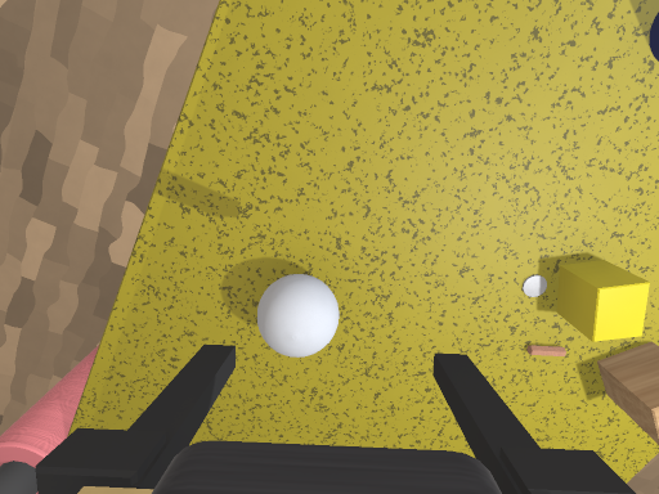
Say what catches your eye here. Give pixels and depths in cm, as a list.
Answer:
- block (603,300): 27.0 cm
- coin (534,286): 31.8 cm
- ball (297,315): 26.0 cm

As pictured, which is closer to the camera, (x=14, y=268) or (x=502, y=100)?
(x=502, y=100)

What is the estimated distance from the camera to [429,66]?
26.5 centimetres

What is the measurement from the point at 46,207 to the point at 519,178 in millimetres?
1128

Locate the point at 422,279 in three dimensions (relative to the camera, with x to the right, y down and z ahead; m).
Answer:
(0.083, 0.029, 0.319)

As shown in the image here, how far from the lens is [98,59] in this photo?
33.16 inches

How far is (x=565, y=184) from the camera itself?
29.1 centimetres

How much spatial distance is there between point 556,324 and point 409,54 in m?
0.271

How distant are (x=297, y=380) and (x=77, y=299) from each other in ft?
3.223

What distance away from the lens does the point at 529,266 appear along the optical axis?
0.314 m

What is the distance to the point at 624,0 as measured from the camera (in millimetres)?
251

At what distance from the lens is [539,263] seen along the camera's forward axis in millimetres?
313

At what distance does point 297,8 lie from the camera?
254 mm

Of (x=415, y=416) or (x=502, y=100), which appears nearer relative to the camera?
(x=502, y=100)

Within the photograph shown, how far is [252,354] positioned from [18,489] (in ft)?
0.859

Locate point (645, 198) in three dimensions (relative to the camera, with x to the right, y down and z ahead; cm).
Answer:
(26.0, -4.0, 29.4)

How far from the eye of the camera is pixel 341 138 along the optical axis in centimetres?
28.1

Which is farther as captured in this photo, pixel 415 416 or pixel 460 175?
pixel 415 416
